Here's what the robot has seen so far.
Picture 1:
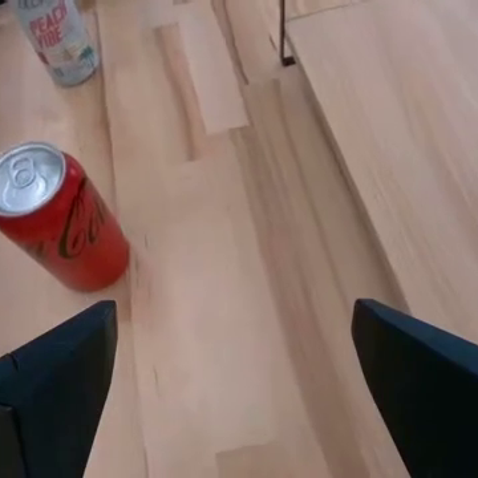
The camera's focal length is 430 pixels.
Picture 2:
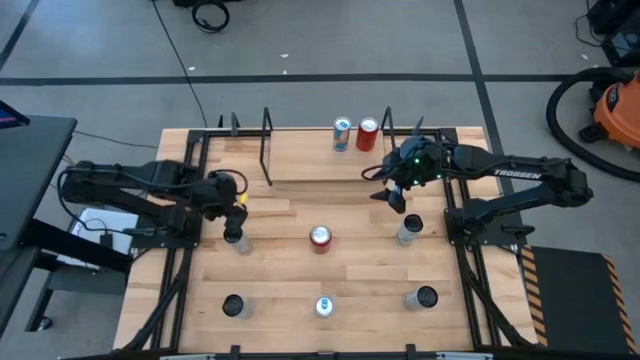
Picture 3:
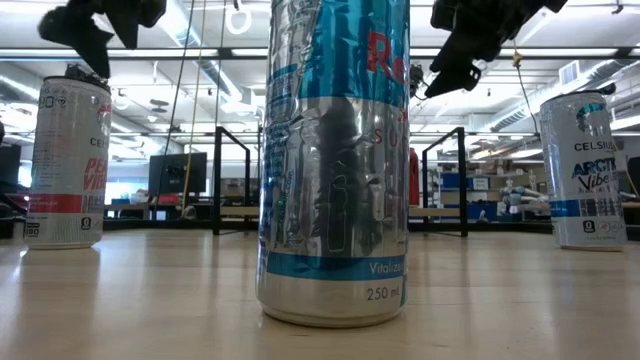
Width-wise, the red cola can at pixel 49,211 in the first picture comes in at 59mm.
